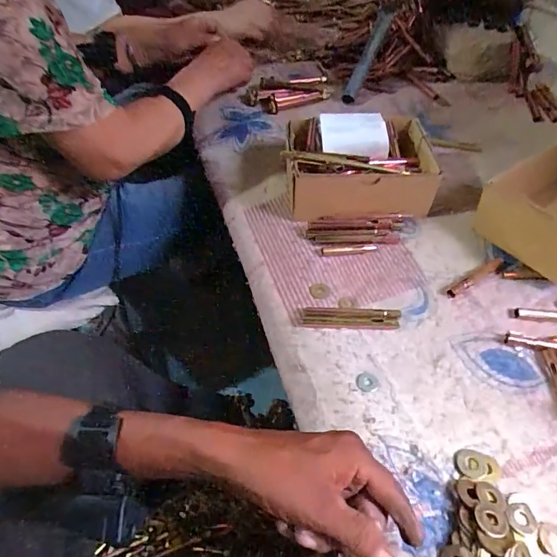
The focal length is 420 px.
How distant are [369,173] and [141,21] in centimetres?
53.3

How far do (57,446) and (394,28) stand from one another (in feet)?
2.75

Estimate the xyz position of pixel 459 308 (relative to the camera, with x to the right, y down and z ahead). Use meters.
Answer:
(0.204, 0.033, 0.472)

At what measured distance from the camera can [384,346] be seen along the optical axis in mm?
449

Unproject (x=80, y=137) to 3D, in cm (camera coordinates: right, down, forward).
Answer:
(-22.5, -16.0, 47.8)

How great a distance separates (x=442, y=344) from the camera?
44.6cm

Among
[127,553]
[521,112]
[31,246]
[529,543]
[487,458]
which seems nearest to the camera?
[529,543]

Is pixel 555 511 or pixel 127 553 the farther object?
pixel 127 553

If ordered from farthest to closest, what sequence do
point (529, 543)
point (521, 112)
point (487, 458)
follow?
point (521, 112) > point (487, 458) > point (529, 543)

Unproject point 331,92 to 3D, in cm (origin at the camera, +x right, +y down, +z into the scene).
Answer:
(9.1, -31.8, 71.8)

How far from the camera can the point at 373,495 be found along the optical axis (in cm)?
29.5

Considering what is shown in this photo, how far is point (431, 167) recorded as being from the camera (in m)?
0.54

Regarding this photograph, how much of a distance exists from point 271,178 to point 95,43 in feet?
1.28

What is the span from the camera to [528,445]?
380 millimetres

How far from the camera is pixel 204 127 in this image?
70.2 cm

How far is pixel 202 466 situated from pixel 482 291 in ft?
1.19

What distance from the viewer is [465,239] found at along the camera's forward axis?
1.755 ft

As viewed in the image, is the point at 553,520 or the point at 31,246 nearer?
the point at 553,520

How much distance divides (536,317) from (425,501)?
9.39 inches

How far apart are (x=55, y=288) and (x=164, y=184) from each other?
0.24 meters

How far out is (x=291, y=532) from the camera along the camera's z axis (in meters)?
0.29

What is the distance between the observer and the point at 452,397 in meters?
0.41

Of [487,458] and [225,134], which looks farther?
[225,134]
